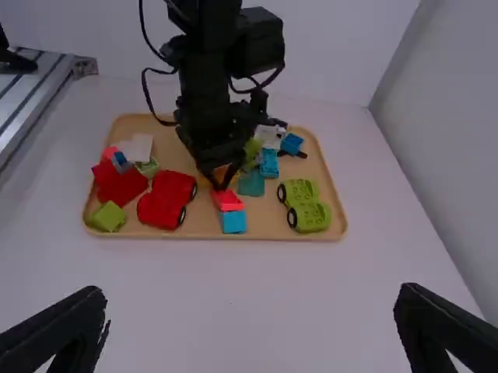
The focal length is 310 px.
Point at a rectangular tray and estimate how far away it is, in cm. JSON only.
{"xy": [268, 224], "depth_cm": 45.2}
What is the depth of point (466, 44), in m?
0.504
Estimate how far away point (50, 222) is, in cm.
39.5
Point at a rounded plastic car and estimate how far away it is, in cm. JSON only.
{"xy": [163, 197], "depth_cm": 42.0}
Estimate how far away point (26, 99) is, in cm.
50.5
